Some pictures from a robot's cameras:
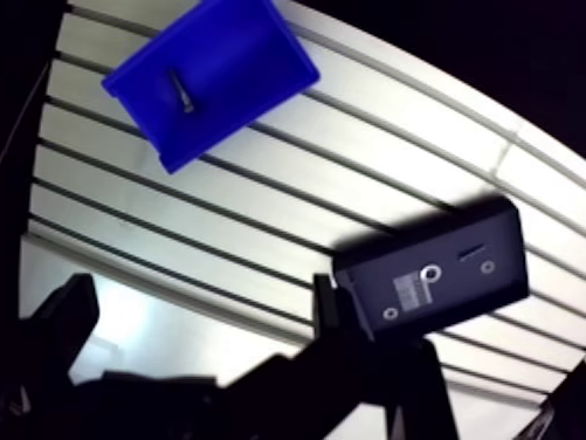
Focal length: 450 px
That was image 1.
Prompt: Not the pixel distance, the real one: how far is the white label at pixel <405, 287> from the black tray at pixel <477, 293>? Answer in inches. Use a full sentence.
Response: The distance from the white label at pixel <405, 287> to the black tray at pixel <477, 293> is 3.7 inches.

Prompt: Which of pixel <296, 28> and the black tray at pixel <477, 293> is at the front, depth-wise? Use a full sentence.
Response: Looking at pixel <296, 28> and the black tray at pixel <477, 293>, the camera sits closer to pixel <296, 28>.

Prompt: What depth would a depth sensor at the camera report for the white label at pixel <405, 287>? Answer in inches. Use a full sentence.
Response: From where the picture was taken, the white label at pixel <405, 287> is about 19.5 inches away.

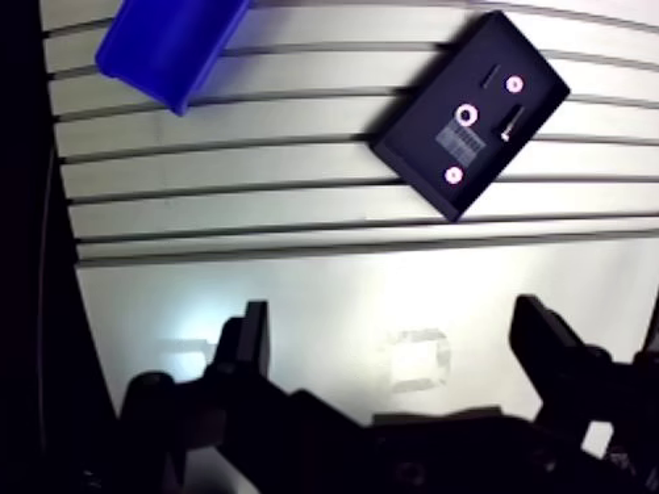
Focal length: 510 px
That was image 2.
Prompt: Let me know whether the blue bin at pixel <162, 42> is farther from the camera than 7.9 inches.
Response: yes

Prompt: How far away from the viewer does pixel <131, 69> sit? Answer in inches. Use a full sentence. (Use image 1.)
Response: The photo places pixel <131, 69> at a depth of 13.2 inches.

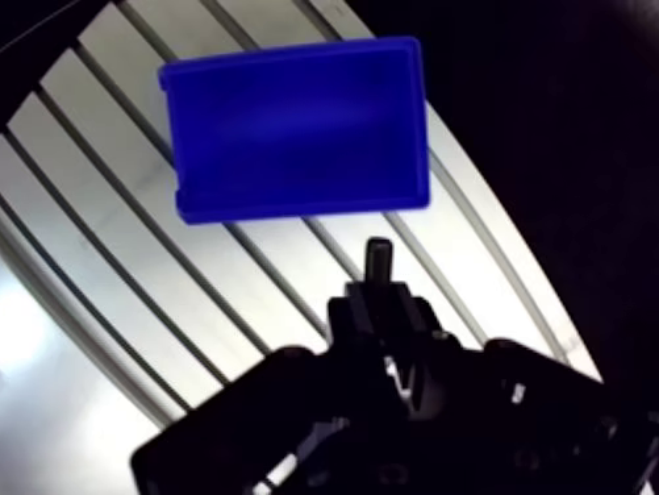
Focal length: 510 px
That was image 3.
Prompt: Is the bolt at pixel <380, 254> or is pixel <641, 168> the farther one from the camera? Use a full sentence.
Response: Measured from the camera, the farther of the bolt at pixel <380, 254> and pixel <641, 168> is pixel <641, 168>.

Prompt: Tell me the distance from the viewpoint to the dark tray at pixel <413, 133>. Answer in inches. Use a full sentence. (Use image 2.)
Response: The depth of the dark tray at pixel <413, 133> is 21.0 inches.

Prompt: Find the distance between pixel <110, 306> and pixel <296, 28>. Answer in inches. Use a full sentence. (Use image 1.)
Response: Between pixel <110, 306> and pixel <296, 28>, the distance is 15.1 inches.

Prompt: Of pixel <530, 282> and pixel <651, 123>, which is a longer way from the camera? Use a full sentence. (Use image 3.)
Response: Seen from the camera, of pixel <530, 282> and pixel <651, 123> the further one is pixel <651, 123>.

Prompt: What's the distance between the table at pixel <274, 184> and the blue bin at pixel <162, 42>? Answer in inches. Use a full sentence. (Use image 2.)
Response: The Euclidean distance from the table at pixel <274, 184> to the blue bin at pixel <162, 42> measures 7.9 inches.

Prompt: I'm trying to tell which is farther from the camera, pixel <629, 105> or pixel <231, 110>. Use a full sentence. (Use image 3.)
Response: Of pixel <629, 105> and pixel <231, 110>, the one farther from the camera is pixel <629, 105>.

